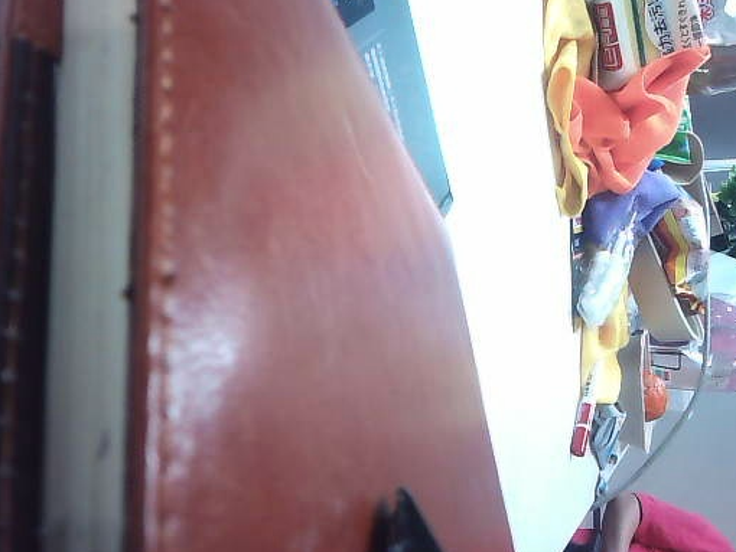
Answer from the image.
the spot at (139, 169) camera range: 7.3 cm
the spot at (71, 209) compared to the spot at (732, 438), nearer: The spot at (71, 209)
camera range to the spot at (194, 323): 7.3 cm
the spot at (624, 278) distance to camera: 78.1 cm
